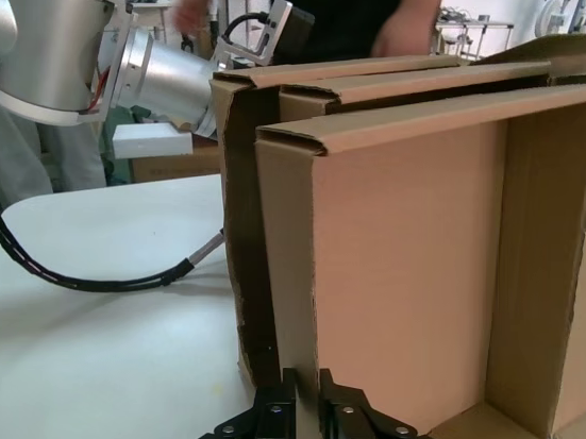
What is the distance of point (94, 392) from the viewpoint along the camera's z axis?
1.125ft

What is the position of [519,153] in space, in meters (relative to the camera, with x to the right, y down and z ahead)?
(0.136, -0.040, 0.256)

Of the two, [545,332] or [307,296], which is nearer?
[307,296]

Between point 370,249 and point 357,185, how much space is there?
0.03m

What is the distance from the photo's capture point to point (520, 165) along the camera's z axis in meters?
0.26

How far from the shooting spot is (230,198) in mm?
242

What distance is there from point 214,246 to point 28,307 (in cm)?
20.9

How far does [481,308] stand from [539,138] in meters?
0.12

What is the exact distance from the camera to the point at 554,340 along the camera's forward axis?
269 mm

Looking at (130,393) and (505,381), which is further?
(130,393)

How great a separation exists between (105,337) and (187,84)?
255 mm

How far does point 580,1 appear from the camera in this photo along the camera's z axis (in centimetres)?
511.4

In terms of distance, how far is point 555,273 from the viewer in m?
0.26

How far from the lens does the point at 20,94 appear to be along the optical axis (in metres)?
0.31

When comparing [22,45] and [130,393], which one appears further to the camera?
[130,393]

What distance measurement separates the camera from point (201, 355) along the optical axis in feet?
1.28

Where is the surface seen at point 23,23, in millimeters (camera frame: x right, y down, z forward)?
(-193, -140, 291)
